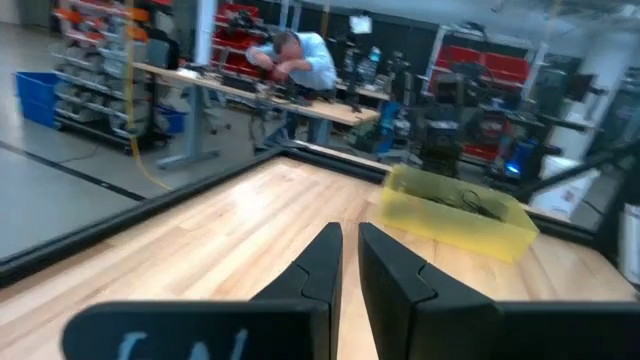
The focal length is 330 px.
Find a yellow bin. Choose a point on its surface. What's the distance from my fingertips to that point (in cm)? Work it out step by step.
Where the fingertips would meet: pixel (352, 239), depth ≈ 11.0 cm
Yellow bin: pixel (455, 214), depth ≈ 52.9 cm
Ahead = object depth - fingertip depth = 52.9 - 11.0 = 41.9 cm
Right of the fingertips ≈ 20.7 cm
Down from the fingertips ≈ 3.2 cm
Straight-line distance = √(ahead² + right² + down²) = √(41.9² + 20.7² + 3.2²) = 46.8 cm
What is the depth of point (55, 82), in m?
3.07
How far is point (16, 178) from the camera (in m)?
2.17
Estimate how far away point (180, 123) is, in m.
3.42
